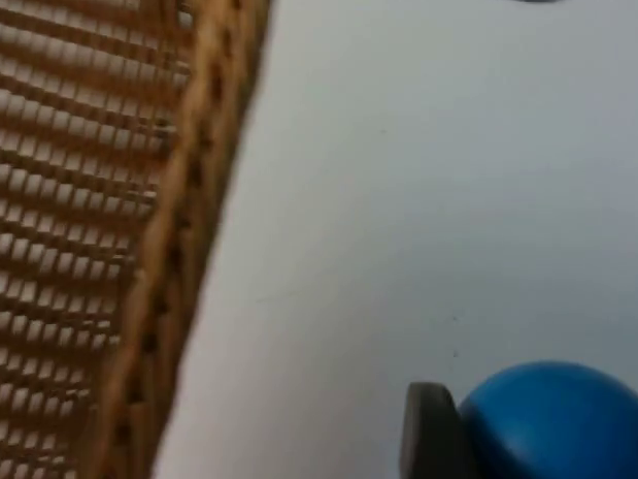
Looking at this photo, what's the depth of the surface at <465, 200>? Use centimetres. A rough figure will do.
39 centimetres
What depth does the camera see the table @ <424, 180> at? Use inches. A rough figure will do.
16 inches
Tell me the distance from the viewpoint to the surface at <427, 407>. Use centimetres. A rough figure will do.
10 centimetres
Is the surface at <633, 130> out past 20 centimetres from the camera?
Yes
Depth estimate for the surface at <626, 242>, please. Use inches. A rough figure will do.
15 inches
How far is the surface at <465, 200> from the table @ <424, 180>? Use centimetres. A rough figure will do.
3 centimetres
